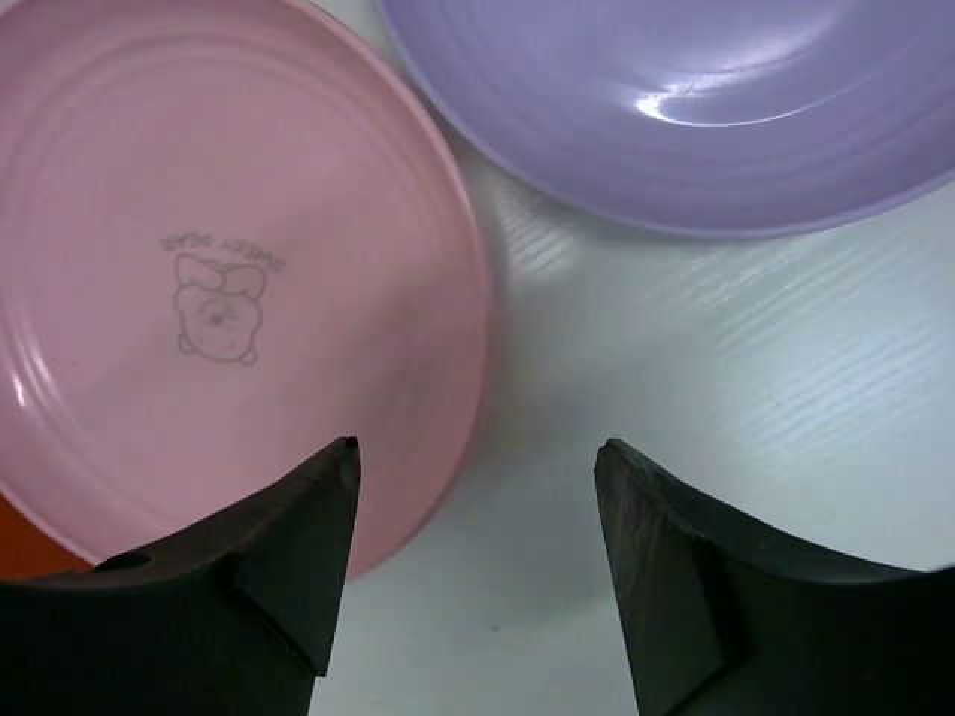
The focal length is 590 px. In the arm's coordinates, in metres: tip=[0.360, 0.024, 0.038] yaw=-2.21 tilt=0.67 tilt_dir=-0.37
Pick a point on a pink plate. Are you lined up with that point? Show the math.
Pink plate: at (194, 284)
Spot straight below the gripper: (507, 401)
Gap right in the image ≈ -0.109 m
Gap up in the image ≈ 0.037 m
Image right, in the arm's axes = (cos(yaw), sin(yaw)) = (cos(-2.21), sin(-2.21)) = (-0.597, -0.803)
Image up, in the arm's axes = (-sin(yaw), cos(yaw)) = (0.803, -0.597)
Move = gap right * image right + gap up * image up = -0.109 * (-0.597, -0.803) + 0.037 * (0.803, -0.597) = (0.095, 0.065) m
Goal = tip + move = (0.360, 0.024) + (0.095, 0.065) = (0.455, 0.089) m
Length of the move = sqrt(0.095^2 + 0.065^2) = 0.115 m
Lined up (within 0.02 m)? 0.115 >= 0.02, so no
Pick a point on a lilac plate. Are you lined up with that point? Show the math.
Lilac plate: at (702, 103)
Spot straight below the gripper: (507, 401)
Gap right in the image ≈ 0.055 m
Gap up in the image ≈ 0.090 m
Image right, in the arm's axes = (cos(yaw), sin(yaw)) = (cos(-2.21), sin(-2.21)) = (-0.597, -0.803)
Image up, in the arm's axes = (-sin(yaw), cos(yaw)) = (0.803, -0.597)
Move = gap right * image right + gap up * image up = 0.055 * (-0.597, -0.803) + 0.090 * (0.803, -0.597) = (0.039, -0.098) m
Goal = tip + move = (0.360, 0.024) + (0.039, -0.098) = (0.399, -0.074) m
Length of the move = sqrt(0.039^2 + (-0.098)^2) = 0.105 m
Lined up (within 0.02 m)? 0.105 >= 0.02, so no
